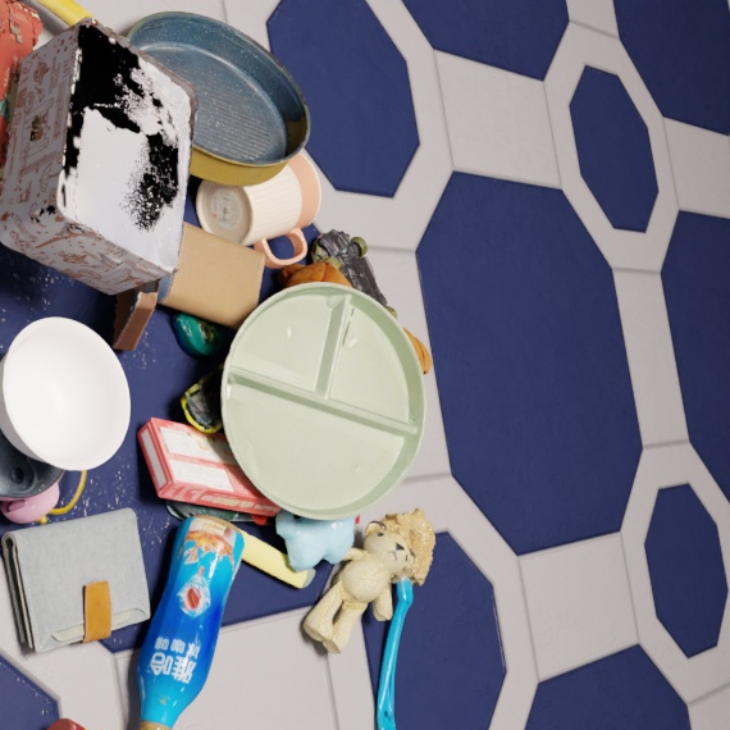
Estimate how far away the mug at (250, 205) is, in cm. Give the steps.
Edges: (195, 206), (320, 206)
Real size across the view ~ 12.6 cm
Size in the image = 320 - 195 = 125 px
Focal length ~ 1180 px
Distance = focal length * real size / size in the image = 1180 * 12.6 / 125 = 118.9 cm
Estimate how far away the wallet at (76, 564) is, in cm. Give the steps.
Edges: (10, 593), (144, 567)
Real size across the view ~ 11.7 cm
Size in the image = sqrt((144 - 10)**2 + (593 - 567)**2) = 136 px
Distance = focal length * real size / size in the image = 1180 * 11.7 / 136 = 101.5 cm
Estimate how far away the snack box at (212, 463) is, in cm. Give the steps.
Edges: (138, 430), (278, 511)
Real size across the view ~ 15.4 cm
Size in the image = sqrt((278 - 138)**2 + (511 - 430)**2) = 162 px
Distance = focal length * real size / size in the image = 1180 * 15.4 / 162 = 112.2 cm
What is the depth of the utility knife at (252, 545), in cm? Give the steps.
Edges: (180, 502), (307, 586)
Real size across the view ~ 14.9 cm
Size in the image = sqrt((307 - 180)**2 + (586 - 502)**2) = 152 px
Distance = focal length * real size / size in the image = 1180 * 14.9 / 152 = 115.7 cm
